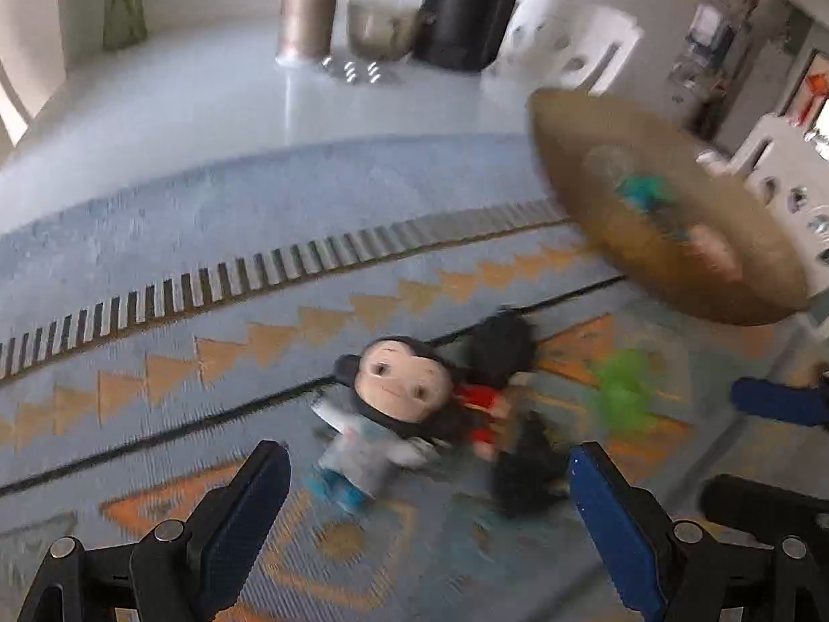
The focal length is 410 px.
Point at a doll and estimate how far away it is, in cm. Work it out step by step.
Location: (402, 385)
Endpoints: (336, 502), (422, 343)
Span in pixels = √((422 - 336)² + (502 - 343)²) = 181 px
Actual span ≈ 6.4 cm
Depth = focal length · actual span / span in pixels = 410 · 6.4 / 181 = 14.5 cm
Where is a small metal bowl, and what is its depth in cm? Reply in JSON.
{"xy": [383, 29], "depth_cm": 40.0}
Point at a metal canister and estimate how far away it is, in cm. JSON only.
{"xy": [301, 8], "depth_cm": 35.0}
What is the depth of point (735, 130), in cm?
345.1
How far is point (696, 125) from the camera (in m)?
3.471
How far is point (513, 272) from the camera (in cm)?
23.9
